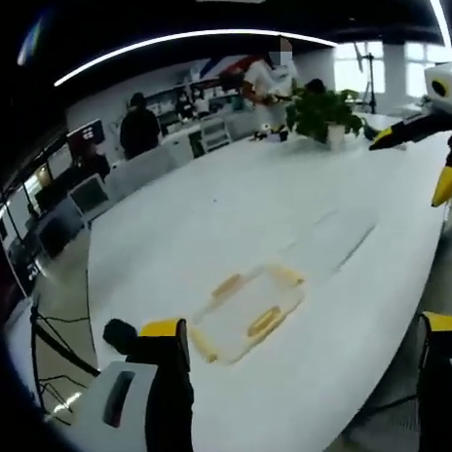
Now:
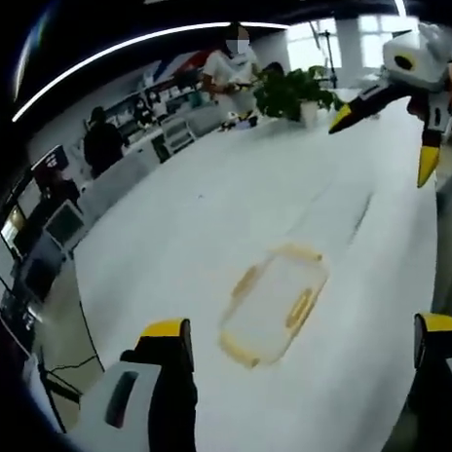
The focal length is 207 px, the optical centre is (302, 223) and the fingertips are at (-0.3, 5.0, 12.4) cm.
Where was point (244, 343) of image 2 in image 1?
[210, 339]
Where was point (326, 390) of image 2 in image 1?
[277, 396]
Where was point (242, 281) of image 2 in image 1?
[224, 284]
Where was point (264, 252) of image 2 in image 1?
[254, 266]
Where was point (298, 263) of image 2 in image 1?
[278, 283]
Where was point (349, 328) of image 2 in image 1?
[306, 352]
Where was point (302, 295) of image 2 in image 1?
[269, 311]
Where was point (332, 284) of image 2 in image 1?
[305, 308]
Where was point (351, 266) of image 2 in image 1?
[327, 295]
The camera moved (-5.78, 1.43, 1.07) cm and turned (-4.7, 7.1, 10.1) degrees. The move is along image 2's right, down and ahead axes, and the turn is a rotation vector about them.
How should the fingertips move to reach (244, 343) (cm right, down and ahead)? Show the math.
In image 1: (210, 339)
Lens distortion: too large to triangulate
Depth by eye ~ 24.4 cm
Right of the camera ~ -8.0 cm
Down from the camera ~ 16.5 cm
Offset = (right, down, depth) - fingertips = (-8.0, 16.5, 24.4) - (-0.3, 5.0, 12.4) = (-7.7, 11.5, 12.0) cm
If I closed now, would that point be between the fingertips? no
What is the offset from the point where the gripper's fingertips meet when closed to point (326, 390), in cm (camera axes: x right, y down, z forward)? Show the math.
In image 1: (277, 396)
Lens distortion: too large to triangulate
Depth by eye ~ 18.8 cm
Right of the camera ~ 2.9 cm
Down from the camera ~ 20.0 cm
Offset = (right, down, depth) - fingertips = (2.9, 20.0, 18.8) - (-0.3, 5.0, 12.4) = (3.2, 15.0, 6.4) cm
If I closed now, would that point be between the fingertips? no
